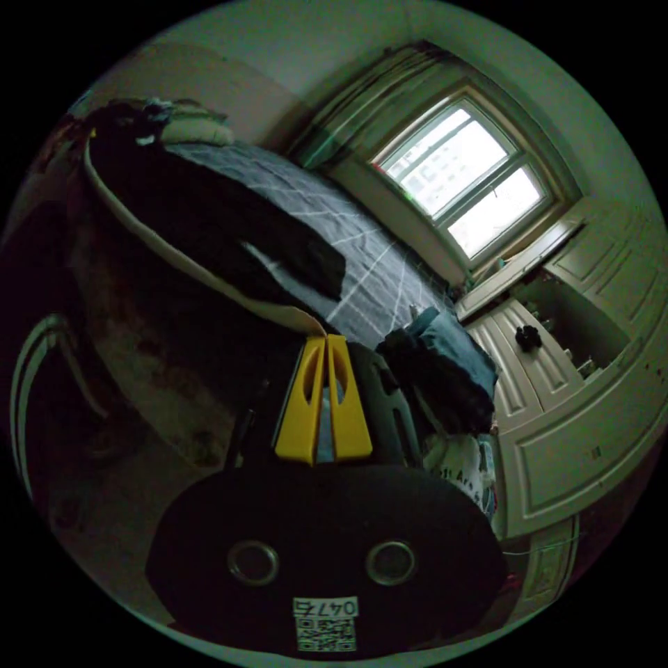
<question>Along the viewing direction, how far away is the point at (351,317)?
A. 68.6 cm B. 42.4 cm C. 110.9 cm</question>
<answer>A. 68.6 cm</answer>
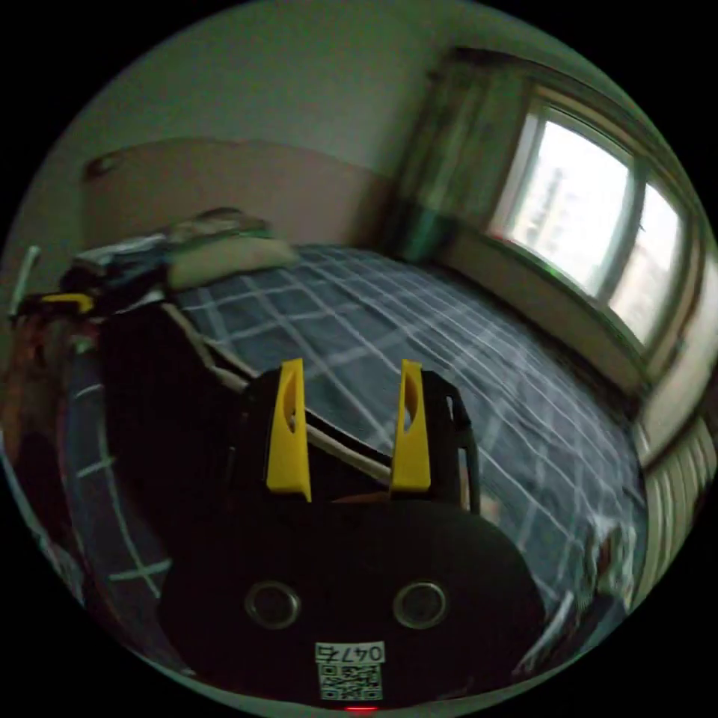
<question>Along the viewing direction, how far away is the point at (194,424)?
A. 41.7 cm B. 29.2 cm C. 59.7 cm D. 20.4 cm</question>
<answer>B. 29.2 cm</answer>
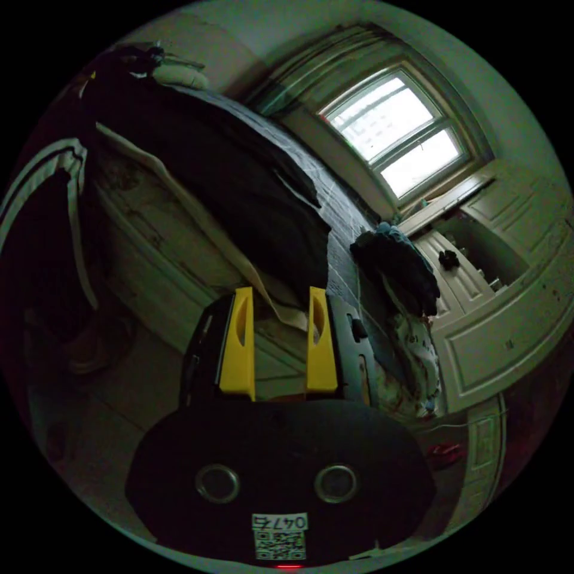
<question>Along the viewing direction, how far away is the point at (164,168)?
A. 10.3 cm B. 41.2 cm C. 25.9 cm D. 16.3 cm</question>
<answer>D. 16.3 cm</answer>
